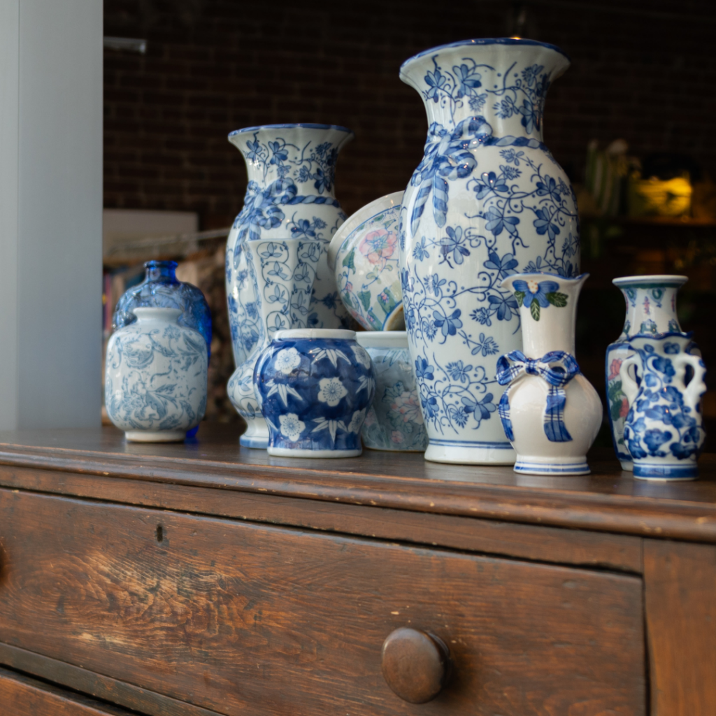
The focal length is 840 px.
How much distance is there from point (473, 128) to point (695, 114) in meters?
4.29

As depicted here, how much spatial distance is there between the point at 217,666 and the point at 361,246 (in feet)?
1.69

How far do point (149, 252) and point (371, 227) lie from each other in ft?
11.0

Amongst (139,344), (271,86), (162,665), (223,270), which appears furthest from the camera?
(271,86)

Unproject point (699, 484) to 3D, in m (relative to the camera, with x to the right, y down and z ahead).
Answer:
(0.28, 0.10, 0.69)

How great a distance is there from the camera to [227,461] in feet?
2.93

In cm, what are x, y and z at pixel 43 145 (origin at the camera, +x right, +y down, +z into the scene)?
(-55, -37, 146)

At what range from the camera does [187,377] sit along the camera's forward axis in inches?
45.5

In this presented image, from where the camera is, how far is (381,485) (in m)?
0.72

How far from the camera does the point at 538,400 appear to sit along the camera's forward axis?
75cm

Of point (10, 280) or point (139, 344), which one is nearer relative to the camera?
point (139, 344)

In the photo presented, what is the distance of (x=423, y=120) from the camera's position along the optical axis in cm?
442

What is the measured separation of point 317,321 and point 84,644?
1.61 feet

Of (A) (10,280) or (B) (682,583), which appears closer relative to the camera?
(B) (682,583)

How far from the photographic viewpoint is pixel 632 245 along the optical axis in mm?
4422

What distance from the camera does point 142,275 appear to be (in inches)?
145

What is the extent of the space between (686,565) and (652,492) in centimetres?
8

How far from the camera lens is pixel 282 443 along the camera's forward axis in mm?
925

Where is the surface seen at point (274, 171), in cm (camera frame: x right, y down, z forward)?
(-12, -26, 117)

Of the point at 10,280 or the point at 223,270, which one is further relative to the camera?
the point at 223,270

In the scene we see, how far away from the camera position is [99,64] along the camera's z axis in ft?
4.95

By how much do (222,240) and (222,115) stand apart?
26.6 inches

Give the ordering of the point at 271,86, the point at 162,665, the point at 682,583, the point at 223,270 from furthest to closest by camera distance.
the point at 271,86 → the point at 223,270 → the point at 162,665 → the point at 682,583
